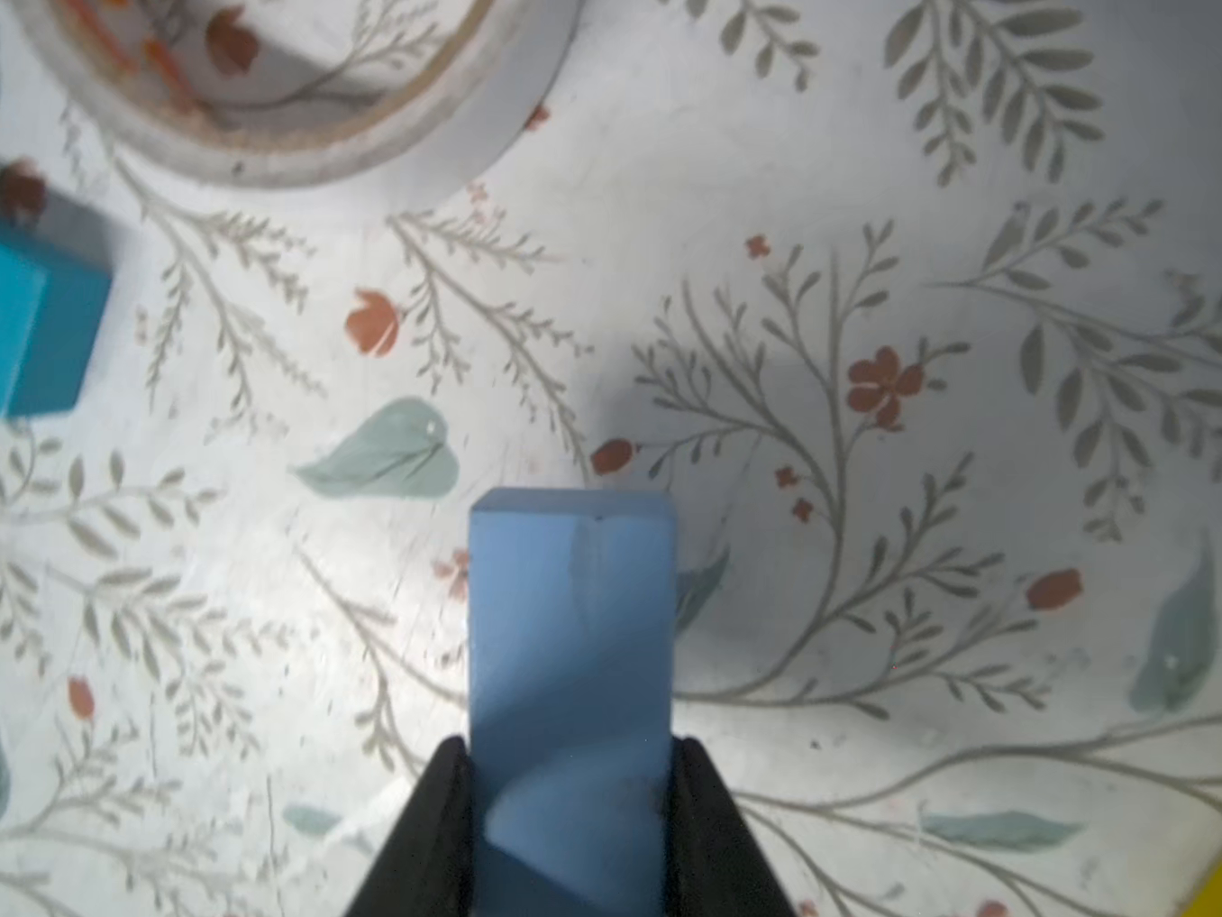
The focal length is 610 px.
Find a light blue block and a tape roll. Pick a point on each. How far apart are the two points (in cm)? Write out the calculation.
Light blue block: pixel (569, 553), depth ~ 7.9 cm
Tape roll: pixel (274, 57), depth ~ 11.6 cm
Difference across the image ~ 9.9 cm
Depth difference = 11.6 - 7.9 = 3.7 cm
Distance = sqrt(difference across the image**2 + depth difference**2) = sqrt(9.9**2 + 3.7**2) = 10.6 cm
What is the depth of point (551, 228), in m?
0.12
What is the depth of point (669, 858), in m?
0.08
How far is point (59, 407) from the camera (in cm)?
12.6
